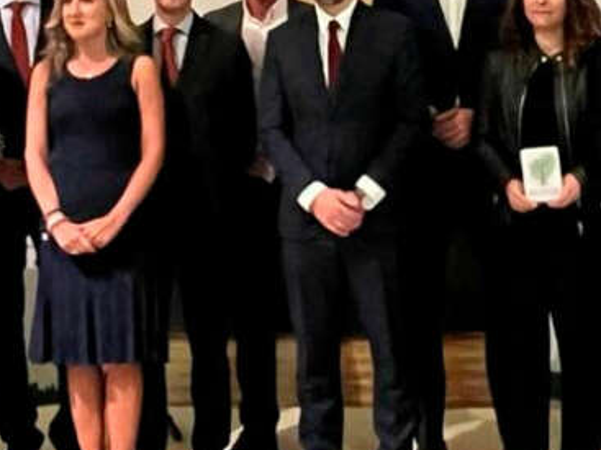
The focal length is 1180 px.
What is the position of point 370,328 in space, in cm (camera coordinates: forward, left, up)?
(372, -22, -32)

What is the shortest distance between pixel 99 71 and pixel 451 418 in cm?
254

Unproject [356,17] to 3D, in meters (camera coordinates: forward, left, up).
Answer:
(3.70, -0.18, 0.66)

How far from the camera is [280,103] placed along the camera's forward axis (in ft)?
12.3

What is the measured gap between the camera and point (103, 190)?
3.58m

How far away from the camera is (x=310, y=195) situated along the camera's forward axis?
11.9ft

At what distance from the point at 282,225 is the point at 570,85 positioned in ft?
3.27

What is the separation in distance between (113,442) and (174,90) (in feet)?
3.80

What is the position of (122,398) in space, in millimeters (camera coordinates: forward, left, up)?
(3650, 549, -529)

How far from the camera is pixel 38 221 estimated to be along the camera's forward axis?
4.16m

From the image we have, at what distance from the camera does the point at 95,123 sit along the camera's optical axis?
3.57 meters

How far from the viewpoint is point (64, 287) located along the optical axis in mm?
3591

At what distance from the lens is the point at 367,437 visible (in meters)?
4.97

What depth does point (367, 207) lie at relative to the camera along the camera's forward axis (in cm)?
362

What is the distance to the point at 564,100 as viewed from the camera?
3623mm

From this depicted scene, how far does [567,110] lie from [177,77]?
1.30 meters
